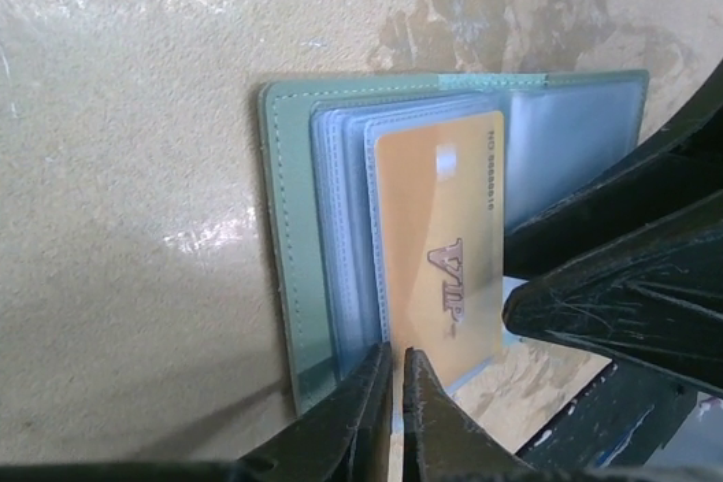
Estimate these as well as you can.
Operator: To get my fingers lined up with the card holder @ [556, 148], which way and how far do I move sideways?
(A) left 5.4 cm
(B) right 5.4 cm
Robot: (B)
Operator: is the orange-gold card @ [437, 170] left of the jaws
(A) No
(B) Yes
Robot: (A)
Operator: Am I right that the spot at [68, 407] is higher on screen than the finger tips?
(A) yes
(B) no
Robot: (B)
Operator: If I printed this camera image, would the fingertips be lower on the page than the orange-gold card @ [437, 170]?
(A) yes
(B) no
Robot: (A)
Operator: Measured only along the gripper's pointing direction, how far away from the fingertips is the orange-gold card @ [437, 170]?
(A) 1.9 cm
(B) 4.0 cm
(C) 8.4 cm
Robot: (B)
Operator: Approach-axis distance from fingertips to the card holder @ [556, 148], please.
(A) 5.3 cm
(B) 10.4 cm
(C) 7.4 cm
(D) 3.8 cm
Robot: (C)
